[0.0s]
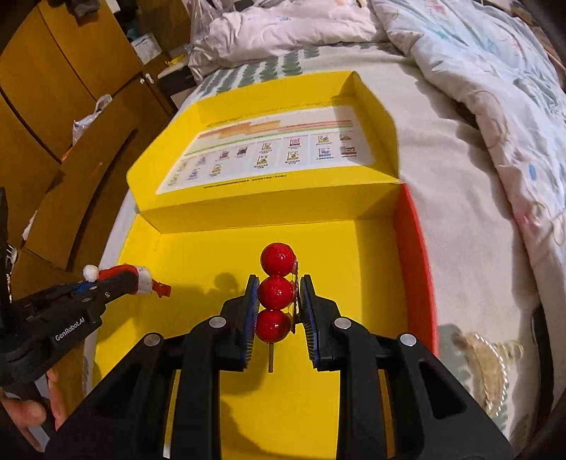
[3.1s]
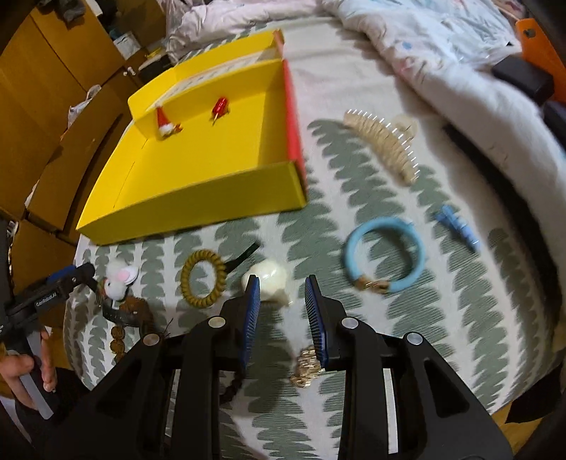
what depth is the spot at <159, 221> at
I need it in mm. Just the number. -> 207
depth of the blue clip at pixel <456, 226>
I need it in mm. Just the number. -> 147
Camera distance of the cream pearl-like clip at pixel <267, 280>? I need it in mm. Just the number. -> 152
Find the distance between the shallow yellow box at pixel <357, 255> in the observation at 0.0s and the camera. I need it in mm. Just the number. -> 204
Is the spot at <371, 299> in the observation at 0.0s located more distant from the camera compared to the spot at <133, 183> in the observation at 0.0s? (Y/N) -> N
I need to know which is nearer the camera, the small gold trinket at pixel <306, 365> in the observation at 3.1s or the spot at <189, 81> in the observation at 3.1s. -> small gold trinket at pixel <306, 365> in the observation at 3.1s
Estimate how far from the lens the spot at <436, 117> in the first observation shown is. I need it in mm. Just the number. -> 257
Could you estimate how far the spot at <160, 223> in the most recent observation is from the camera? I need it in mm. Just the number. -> 211
